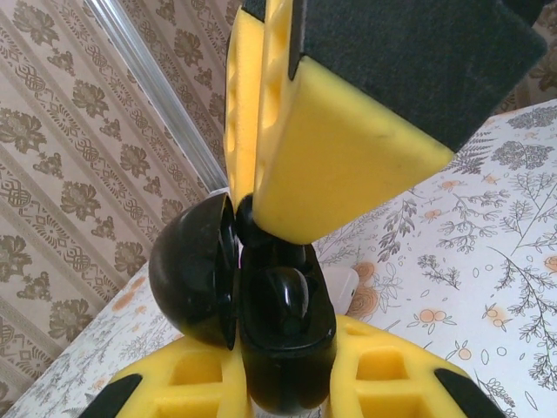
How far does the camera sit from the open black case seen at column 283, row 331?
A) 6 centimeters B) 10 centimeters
A
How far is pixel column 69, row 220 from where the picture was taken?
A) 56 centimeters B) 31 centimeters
A
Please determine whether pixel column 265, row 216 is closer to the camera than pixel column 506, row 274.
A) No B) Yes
B
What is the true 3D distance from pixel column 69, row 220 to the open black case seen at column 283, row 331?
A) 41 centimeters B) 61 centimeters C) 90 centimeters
B
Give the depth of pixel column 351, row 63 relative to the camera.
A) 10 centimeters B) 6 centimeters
B
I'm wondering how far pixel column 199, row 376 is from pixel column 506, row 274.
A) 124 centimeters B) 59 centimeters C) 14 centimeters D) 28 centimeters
D
